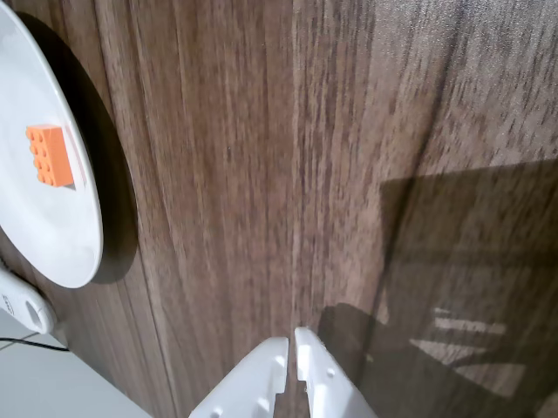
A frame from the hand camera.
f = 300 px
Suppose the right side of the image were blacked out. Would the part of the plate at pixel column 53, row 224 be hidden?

No.

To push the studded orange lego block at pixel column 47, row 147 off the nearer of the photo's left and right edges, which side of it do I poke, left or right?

Right.

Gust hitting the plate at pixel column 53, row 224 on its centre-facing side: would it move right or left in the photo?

Left.

